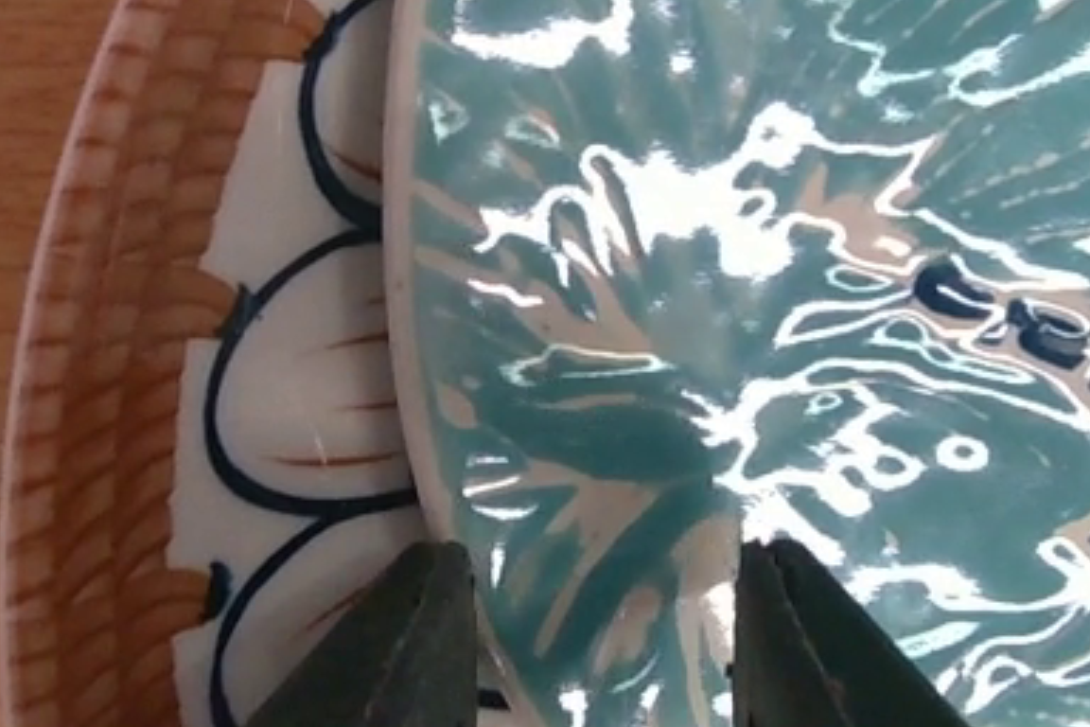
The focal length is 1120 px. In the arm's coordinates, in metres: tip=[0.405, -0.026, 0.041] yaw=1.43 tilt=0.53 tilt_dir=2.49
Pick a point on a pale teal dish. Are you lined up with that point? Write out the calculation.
Pale teal dish: at (946, 115)
Spot straight below the gripper: (588, 594)
Gap right in the picture ≈ 0.035 m
Gap up in the picture ≈ 0.043 m
Picture right, in the arm's axes = (cos(yaw), sin(yaw)) = (cos(1.43), sin(1.43)) = (0.140, 0.990)
Picture up, in the arm's axes = (-sin(yaw), cos(yaw)) = (-0.990, 0.140)
Move = gap right × picture right + gap up × picture up = 0.035 × (0.140, 0.990) + 0.043 × (-0.990, 0.140) = (-0.038, 0.041) m
Goal = tip + move = (0.405, -0.026) + (-0.038, 0.041) = (0.367, 0.015) m
Length of the move = √((-0.038)² + 0.041²) = 0.056 m
Lined up (within 0.02 m)? 0.056 ≥ 0.02, so no
